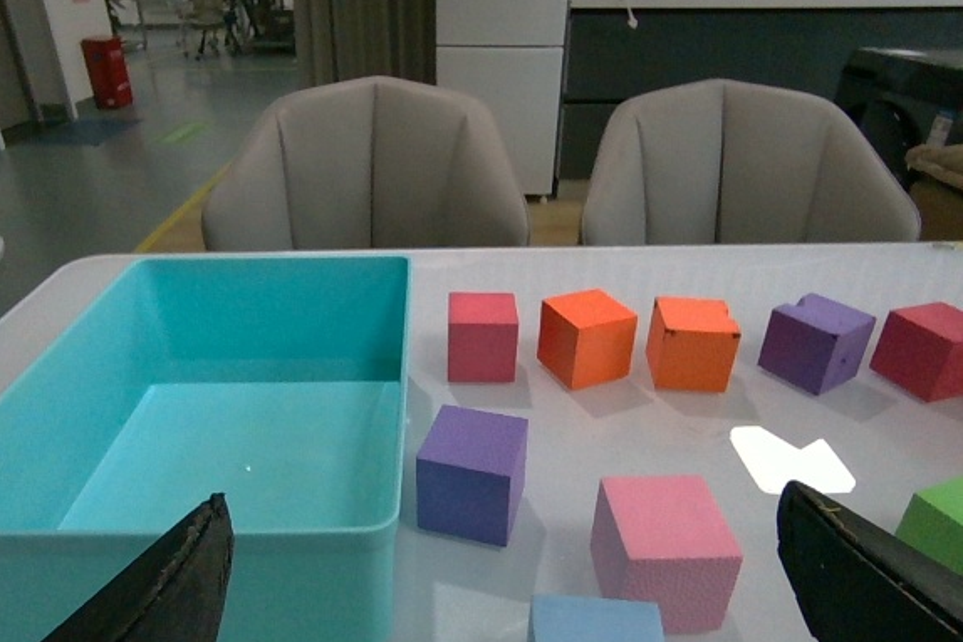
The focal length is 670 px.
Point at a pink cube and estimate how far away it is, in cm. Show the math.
Location: (666, 548)
Opposite edges: (666, 476), (666, 632)
Apparent size = 632 - 476 = 156 px
Real size: about 8.4 cm
Depth = focal length * real size / apparent size = 670 * 8.4 / 156 = 36.1 cm
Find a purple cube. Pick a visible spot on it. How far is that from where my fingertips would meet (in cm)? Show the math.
Where the fingertips would meet: at (484, 489), depth: about 10.2 cm
Purple cube: at (472, 455), depth: about 40.4 cm
Ahead = object depth - fingertip depth = 40.4 - 10.2 = 30.2 cm
Right of the fingertips: about 1.9 cm
Down from the fingertips: about 4.3 cm
Total distance = sqrt(ahead^2 + right^2 + down^2) = sqrt(30.2^2 + 1.9^2 + 4.3^2) = 30.6 cm
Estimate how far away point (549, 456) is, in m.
0.508
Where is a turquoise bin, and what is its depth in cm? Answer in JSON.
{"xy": [245, 379], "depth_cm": 59.3}
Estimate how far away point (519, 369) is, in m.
0.613
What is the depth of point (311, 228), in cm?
105.7
